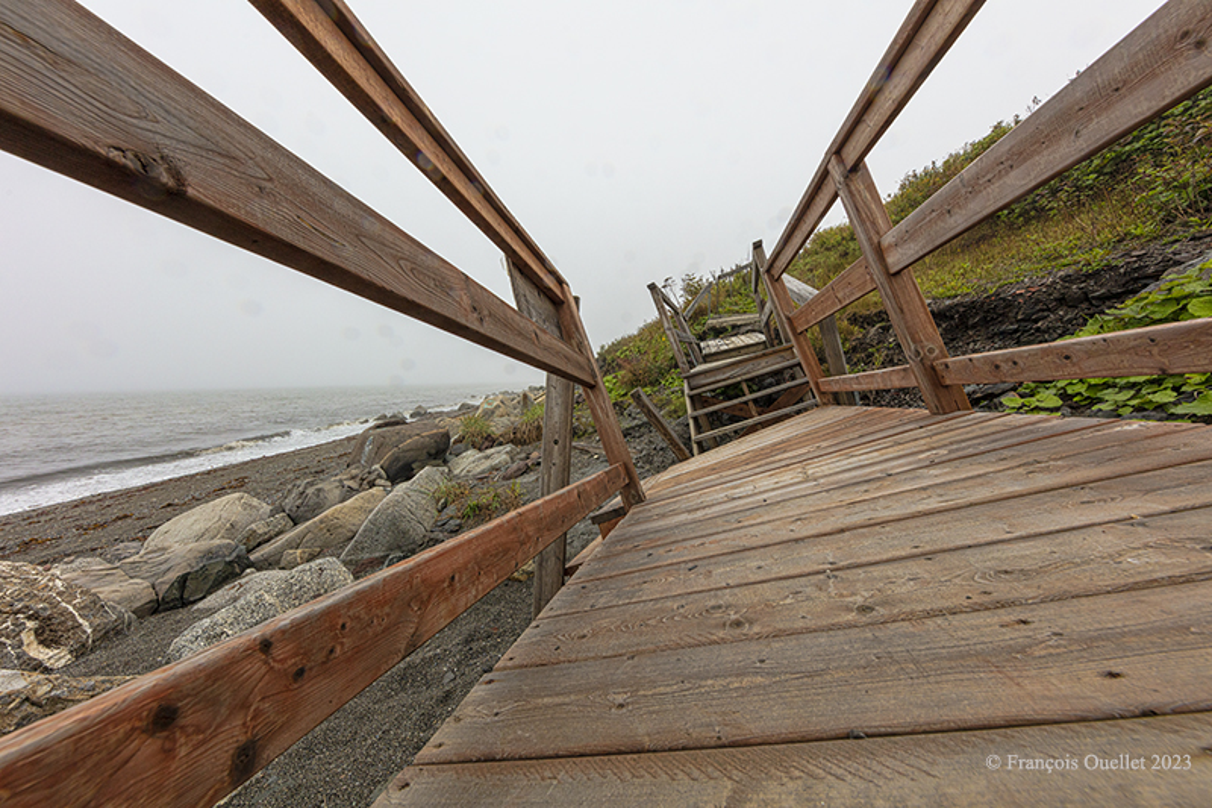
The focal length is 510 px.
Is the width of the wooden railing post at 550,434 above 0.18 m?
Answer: No.
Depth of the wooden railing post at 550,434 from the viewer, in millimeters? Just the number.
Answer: 1487
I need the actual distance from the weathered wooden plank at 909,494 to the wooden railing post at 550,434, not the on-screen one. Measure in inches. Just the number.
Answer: 36.0
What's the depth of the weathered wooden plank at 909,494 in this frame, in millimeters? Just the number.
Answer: 920
